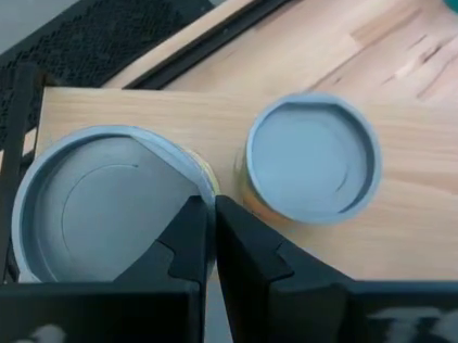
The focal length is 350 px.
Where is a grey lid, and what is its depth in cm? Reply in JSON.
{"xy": [98, 207], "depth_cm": 11.8}
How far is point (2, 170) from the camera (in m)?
0.190
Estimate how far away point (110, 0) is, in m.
0.729
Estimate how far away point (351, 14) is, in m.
0.409
